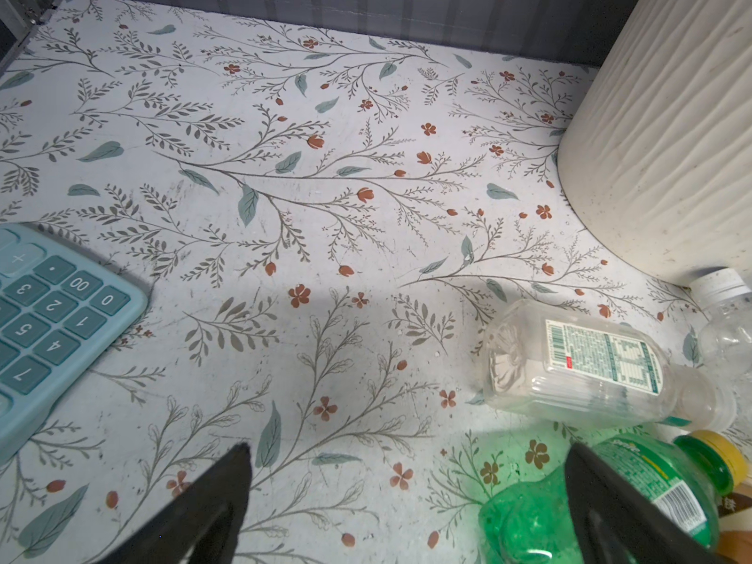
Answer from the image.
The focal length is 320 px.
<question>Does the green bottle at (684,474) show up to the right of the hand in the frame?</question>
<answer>Yes.</answer>
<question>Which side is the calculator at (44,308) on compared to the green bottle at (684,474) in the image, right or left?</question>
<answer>Left.</answer>
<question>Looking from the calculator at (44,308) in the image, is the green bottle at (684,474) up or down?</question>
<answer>Down.</answer>
